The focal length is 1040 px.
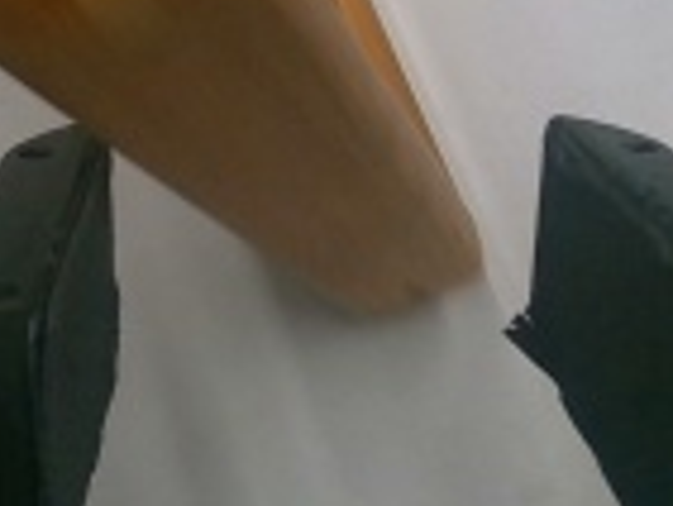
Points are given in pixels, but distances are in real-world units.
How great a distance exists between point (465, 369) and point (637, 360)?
0.295 ft

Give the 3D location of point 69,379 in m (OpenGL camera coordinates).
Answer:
(-0.020, -0.009, -0.077)

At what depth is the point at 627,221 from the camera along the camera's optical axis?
0.09m

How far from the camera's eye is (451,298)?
17.7 centimetres

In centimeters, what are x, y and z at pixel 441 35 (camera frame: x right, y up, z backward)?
(2.0, 4.1, -19.6)

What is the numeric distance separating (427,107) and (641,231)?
0.11 meters

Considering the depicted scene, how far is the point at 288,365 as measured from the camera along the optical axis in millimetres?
169

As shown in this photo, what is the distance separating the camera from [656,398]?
0.267ft

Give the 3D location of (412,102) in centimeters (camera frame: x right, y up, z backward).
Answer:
(1.4, 2.8, -19.0)

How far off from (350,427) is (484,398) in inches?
0.88

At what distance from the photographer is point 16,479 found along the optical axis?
71 millimetres

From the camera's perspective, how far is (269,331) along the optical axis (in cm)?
17.0

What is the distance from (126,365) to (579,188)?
9.2cm

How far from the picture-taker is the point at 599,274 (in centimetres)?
9.1

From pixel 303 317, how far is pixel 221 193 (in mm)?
84

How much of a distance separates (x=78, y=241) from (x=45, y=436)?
17 millimetres

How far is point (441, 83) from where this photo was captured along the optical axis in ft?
0.63

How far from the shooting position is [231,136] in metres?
0.08
